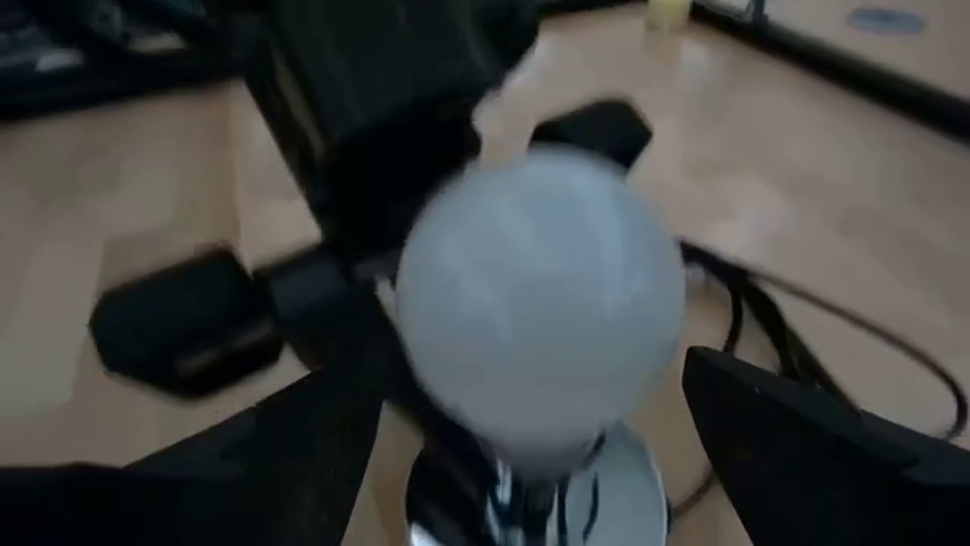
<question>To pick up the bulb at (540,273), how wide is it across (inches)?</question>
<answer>2.2 inches</answer>
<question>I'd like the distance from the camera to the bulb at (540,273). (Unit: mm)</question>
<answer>88 millimeters</answer>
